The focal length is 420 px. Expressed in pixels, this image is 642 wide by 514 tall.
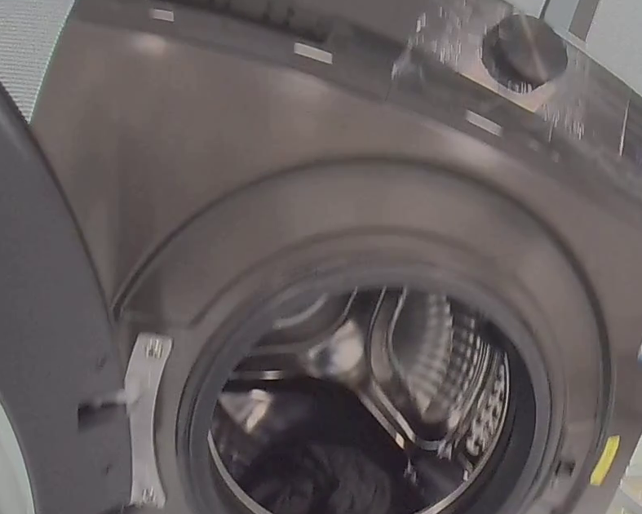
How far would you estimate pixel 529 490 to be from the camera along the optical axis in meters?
0.329

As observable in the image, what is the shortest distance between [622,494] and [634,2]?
149.5 cm

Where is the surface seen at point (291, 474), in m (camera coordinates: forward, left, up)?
(0.475, 0.048, -0.252)

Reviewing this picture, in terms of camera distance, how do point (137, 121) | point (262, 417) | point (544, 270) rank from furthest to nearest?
point (262, 417)
point (544, 270)
point (137, 121)

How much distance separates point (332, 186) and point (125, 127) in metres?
0.135

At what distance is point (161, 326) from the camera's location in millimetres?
293

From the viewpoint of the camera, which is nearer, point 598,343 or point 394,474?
point 598,343

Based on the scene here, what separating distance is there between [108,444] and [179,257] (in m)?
0.120

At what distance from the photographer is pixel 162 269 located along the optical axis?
0.289 meters

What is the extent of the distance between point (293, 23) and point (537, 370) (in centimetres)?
31.7

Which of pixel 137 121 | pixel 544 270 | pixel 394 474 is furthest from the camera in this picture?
pixel 394 474

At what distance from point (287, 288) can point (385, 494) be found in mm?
309

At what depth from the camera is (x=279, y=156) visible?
0.283m

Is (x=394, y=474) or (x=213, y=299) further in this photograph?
(x=394, y=474)

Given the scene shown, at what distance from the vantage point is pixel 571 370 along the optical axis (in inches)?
12.88

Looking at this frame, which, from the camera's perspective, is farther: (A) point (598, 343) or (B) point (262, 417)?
(B) point (262, 417)

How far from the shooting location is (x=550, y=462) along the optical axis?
1.098 feet

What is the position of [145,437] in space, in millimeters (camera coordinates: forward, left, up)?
(293, 133, -119)

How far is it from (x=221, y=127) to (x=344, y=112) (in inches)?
2.98

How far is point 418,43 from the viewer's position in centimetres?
27.2

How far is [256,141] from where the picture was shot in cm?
28.0

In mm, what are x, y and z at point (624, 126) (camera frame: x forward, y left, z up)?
(296, -236, 126)

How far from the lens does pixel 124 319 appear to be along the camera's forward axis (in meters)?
0.288
